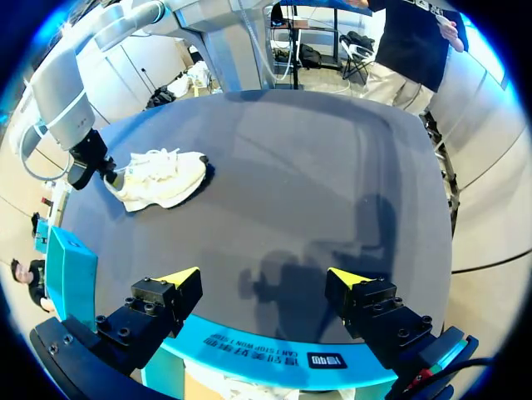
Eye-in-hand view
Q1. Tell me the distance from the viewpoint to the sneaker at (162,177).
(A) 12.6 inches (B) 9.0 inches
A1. (A) 12.6 inches

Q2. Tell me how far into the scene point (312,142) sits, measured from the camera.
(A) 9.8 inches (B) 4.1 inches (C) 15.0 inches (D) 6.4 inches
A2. (C) 15.0 inches

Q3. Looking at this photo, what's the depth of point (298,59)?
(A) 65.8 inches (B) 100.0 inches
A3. (A) 65.8 inches

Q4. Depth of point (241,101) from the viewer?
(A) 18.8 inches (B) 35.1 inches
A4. (A) 18.8 inches

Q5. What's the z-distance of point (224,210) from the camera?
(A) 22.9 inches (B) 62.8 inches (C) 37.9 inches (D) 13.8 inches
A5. (D) 13.8 inches

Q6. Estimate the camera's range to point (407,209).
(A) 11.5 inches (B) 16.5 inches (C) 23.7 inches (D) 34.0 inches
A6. (A) 11.5 inches

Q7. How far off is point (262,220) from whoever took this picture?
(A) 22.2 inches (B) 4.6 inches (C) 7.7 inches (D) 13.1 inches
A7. (D) 13.1 inches

